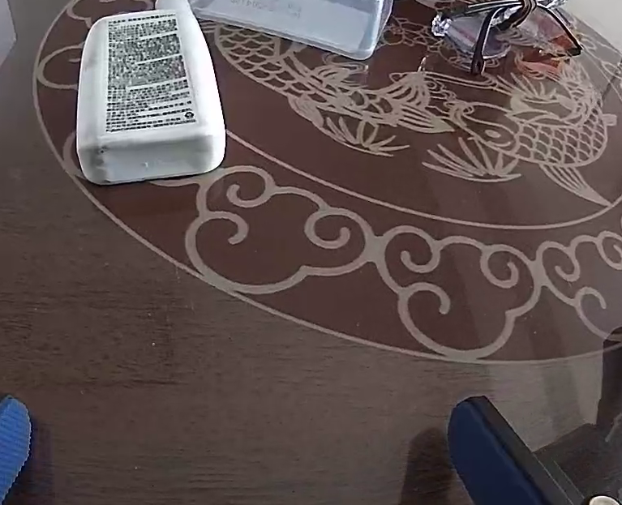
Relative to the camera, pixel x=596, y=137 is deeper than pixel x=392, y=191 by 49mm.
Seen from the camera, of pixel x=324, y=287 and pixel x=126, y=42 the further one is pixel x=126, y=42.
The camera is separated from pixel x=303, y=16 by 202mm.
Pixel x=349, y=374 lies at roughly 129mm from the camera.
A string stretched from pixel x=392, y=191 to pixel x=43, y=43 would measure 174mm.
